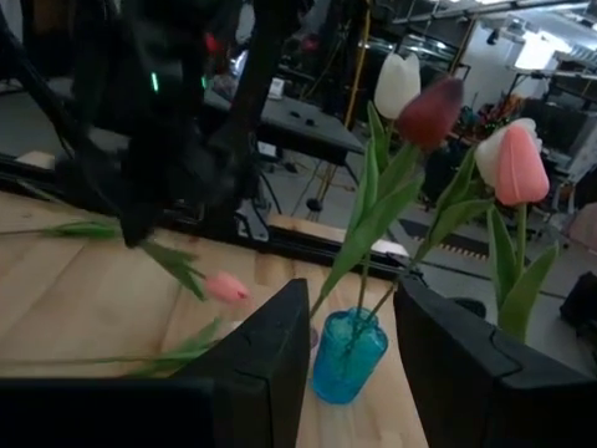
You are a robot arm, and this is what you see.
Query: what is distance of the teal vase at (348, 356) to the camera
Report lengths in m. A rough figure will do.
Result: 0.40
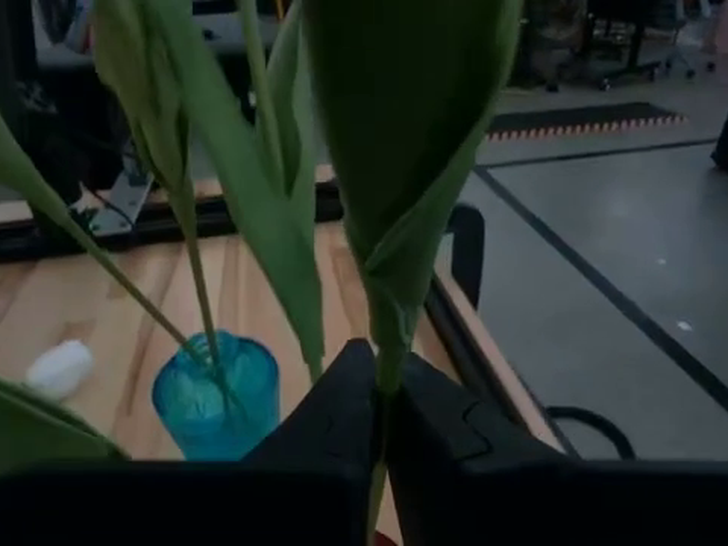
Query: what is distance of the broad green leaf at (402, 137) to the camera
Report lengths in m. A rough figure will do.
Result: 0.07
